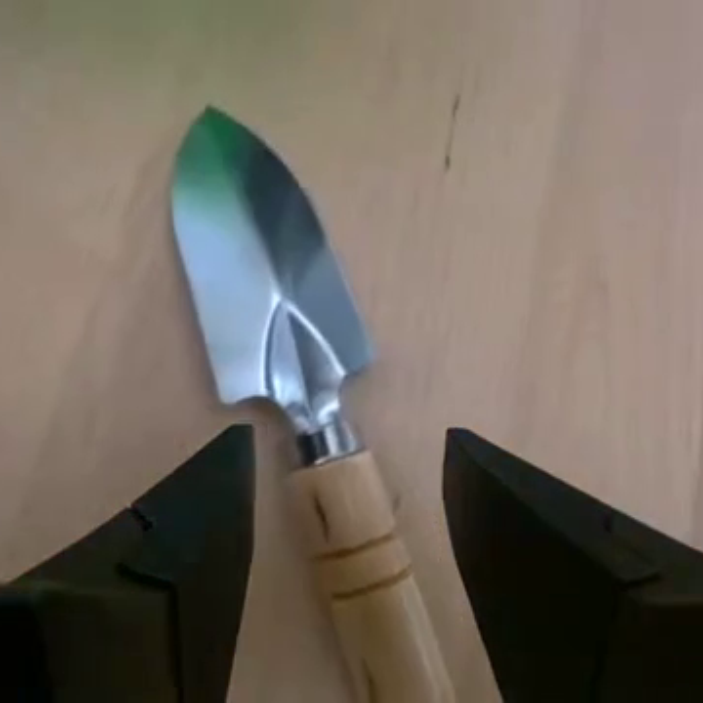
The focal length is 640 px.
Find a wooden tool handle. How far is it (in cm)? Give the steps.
Location: (362, 557)
Edges: (329, 600), (411, 573)
Apparent span = √((411 - 329)² + (600 - 573)²) = 86 px
True span ≈ 1.7 cm
Distance from the camera = focal length · true span / apparent span = 640 · 1.7 / 86 = 12.7 cm
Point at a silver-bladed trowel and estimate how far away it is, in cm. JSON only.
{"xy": [280, 319], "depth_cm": 13.3}
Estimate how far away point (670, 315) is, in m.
0.154
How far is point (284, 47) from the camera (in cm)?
15.2
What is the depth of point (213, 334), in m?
0.131
